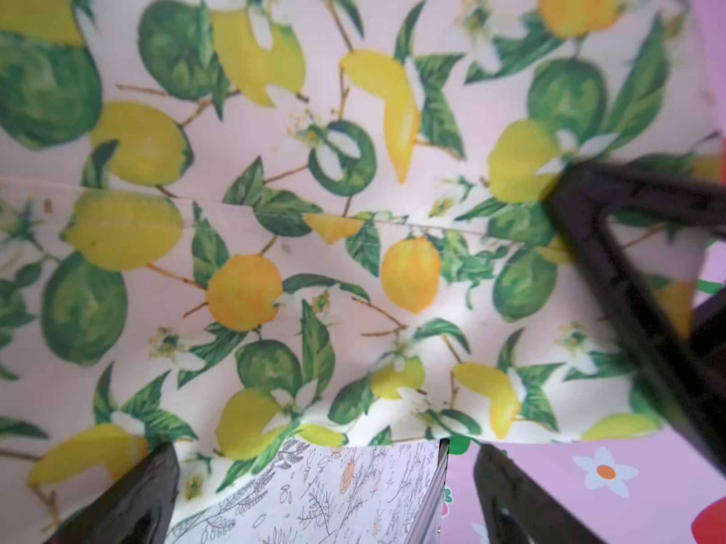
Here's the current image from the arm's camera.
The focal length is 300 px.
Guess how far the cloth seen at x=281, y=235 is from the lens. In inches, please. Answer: Approx. 3.7 in
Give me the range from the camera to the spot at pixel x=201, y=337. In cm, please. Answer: Approx. 8.7 cm
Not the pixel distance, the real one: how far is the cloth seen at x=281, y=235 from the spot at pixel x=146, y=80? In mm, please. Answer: Approx. 48 mm
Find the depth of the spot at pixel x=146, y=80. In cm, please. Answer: Approx. 6.7 cm
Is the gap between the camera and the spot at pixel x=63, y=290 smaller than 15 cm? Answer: Yes
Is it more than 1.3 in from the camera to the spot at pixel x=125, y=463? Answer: Yes
